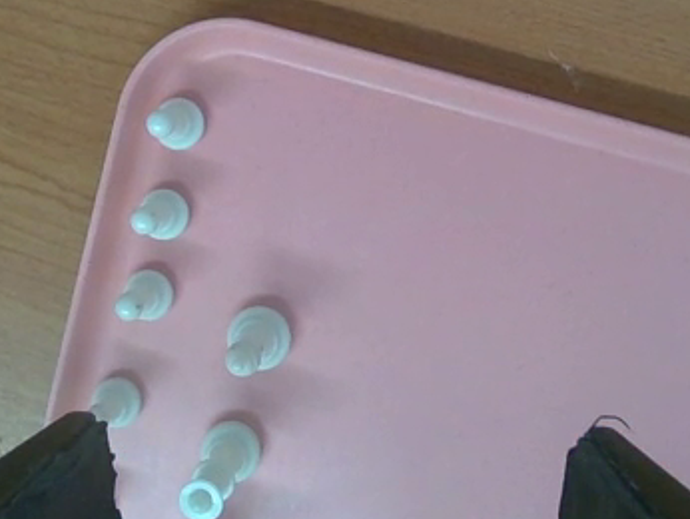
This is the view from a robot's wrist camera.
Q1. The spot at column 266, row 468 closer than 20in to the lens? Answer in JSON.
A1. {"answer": true}

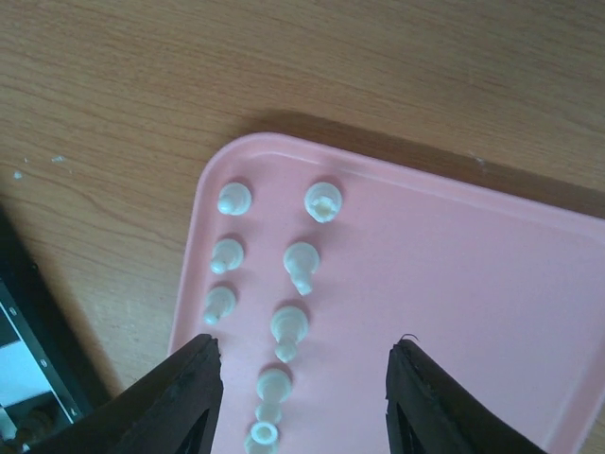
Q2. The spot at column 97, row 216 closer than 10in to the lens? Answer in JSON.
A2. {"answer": true}

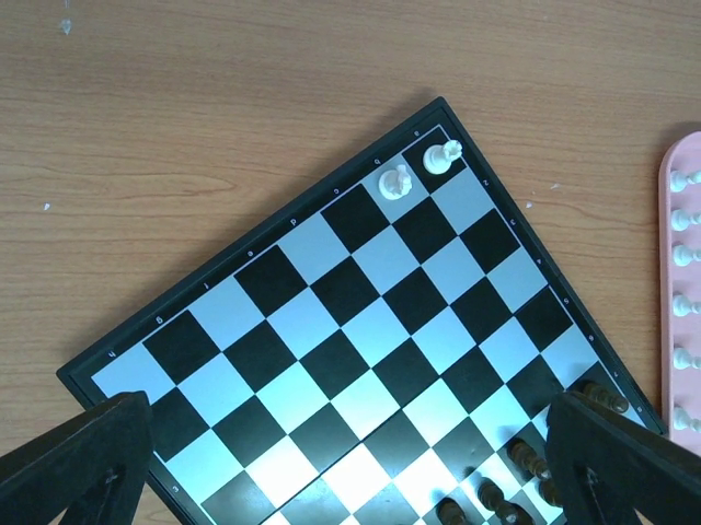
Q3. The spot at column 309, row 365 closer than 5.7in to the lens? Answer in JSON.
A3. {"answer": false}

